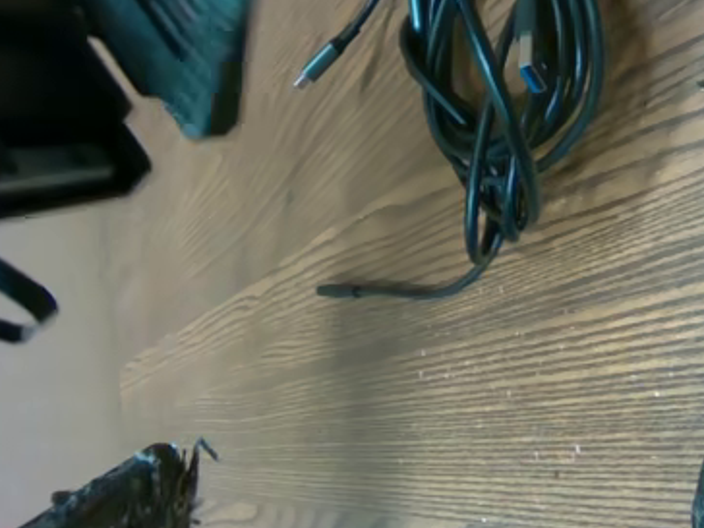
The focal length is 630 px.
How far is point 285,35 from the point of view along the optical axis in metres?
0.431

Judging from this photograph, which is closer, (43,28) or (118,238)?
(43,28)

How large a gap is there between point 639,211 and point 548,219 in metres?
0.040

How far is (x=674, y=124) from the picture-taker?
7.31 inches

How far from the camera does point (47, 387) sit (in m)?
0.895

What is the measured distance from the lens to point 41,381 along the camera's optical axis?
2.936ft

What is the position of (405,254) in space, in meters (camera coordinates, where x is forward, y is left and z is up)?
(0.317, -0.028, 0.005)

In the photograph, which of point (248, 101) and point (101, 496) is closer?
point (101, 496)

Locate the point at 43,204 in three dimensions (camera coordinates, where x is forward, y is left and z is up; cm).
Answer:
(17.8, 7.9, 1.6)

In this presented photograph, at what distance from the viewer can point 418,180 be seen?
0.305 metres

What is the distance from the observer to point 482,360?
0.268 meters

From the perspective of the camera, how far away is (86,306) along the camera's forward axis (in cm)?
94.0

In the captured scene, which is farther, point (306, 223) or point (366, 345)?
point (306, 223)

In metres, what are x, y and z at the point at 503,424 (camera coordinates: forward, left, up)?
(0.258, -0.064, -0.067)

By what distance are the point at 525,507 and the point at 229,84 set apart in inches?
7.61

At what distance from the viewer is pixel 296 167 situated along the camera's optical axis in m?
0.421

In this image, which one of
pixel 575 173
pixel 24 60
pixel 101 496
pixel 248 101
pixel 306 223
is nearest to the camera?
pixel 101 496

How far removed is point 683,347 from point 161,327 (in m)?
0.618

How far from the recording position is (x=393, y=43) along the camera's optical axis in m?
0.321

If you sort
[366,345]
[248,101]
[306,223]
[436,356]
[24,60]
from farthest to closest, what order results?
[248,101]
[306,223]
[366,345]
[436,356]
[24,60]

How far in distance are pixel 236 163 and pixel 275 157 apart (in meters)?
0.073

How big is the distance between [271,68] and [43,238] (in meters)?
0.609

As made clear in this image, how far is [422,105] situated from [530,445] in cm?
16.4
